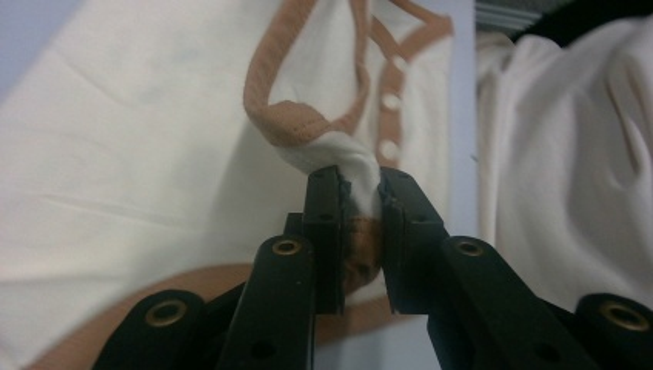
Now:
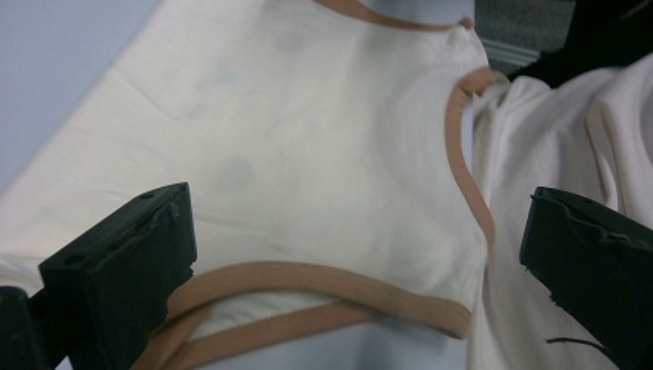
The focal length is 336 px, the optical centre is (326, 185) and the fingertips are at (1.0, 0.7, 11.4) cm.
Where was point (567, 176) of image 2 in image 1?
[587, 145]
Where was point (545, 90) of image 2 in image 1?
[555, 50]
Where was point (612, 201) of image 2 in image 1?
[644, 172]
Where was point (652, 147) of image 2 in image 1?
out of view
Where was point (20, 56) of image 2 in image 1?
out of view
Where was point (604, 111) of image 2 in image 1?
[631, 67]
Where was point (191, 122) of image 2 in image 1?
[146, 107]
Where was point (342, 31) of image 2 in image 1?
out of view
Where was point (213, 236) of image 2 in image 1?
[173, 240]
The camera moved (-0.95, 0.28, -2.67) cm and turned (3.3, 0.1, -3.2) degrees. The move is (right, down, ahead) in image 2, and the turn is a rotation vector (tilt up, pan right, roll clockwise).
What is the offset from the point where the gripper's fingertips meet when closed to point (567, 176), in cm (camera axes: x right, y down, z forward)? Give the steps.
In image 1: (587, 145)
Lens distortion: small
Without the rotation = (587, 145) rotated by (-3.3, -0.1, 3.2) degrees = (586, 179)
Disparity in x = 586 - 567 = 19 px
Pixels from centre = 586 - 326 = 260 px
Depth = (focal length × move right - pixels from centre × move ahead) / disparity = (336 × (-0.95) - 260 × (-2.67)) / 19 = (-319.2 - (-694.2)) / 19 = 375 / 19 = 19.7 cm
Right of the camera ≈ 14.3 cm
Down from the camera ≈ -0.5 cm
Offset = (right, down, depth) - fingertips = (14.3, -0.5, 19.7) - (1.0, 0.7, 11.4) = (13.3, -1.2, 8.3) cm
Between the fingers? no
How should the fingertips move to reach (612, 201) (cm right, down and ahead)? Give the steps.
In image 1: (644, 172)
Lens distortion: small
Without the rotation = (644, 172) rotated by (-3.3, -0.1, 3.2) degrees = (643, 209)
Disparity in x = 643 - 612 = 31 px
Pixels from centre = 643 - 326 = 317 px
Depth = (focal length × move right - pixels from centre × move ahead) / disparity = (336 × (-0.95) - 317 × (-2.67)) / 31 = (-319.2 - (-846.39)) / 31 = 527.19 / 31 = 17.0 cm
Right of the camera = (x - centre x) × depth / focal length = (612 - 326) × 17.0 / 336 = 14.5 cm
Down from the camera = (y - centre y) × depth / focal length = (201 - 185) × 17.0 / 336 = 0.8 cm
Offset = (right, down, depth) - fingertips = (14.5, 0.8, 17.0) - (1.0, 0.7, 11.4) = (13.5, 0.1, 5.6) cm
Between the fingers? no
